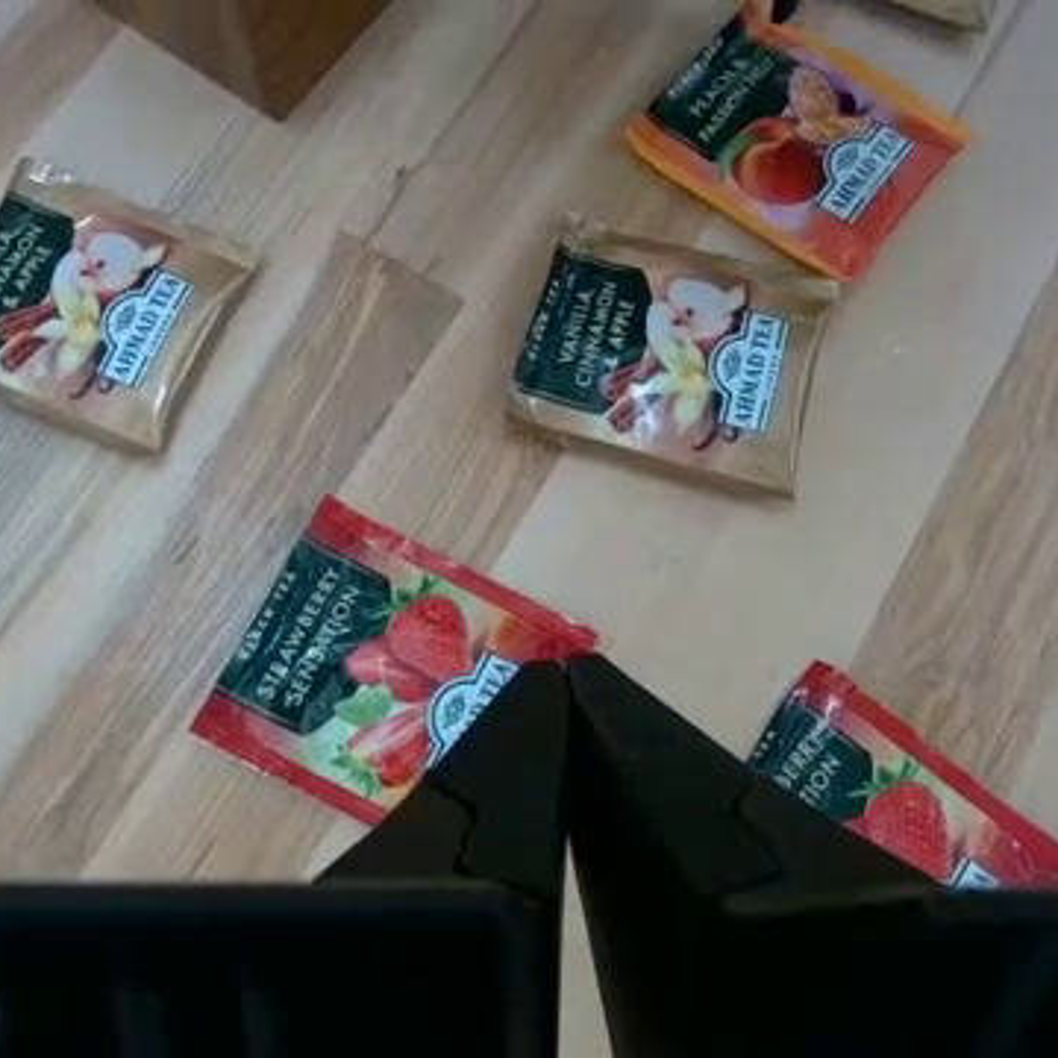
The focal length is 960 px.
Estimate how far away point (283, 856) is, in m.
0.222
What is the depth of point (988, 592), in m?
0.238
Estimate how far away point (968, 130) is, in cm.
26.8
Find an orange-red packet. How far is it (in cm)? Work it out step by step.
Position in the image: (786, 130)
Endpoints: (687, 67), (905, 207)
Size in pixels = √((905 − 687)² + (207 − 67)²) = 259 px
Actual size ≈ 7.2 cm
Depth = focal length × actual size / size in pixels = 960 × 7.2 / 259 = 26.7 cm
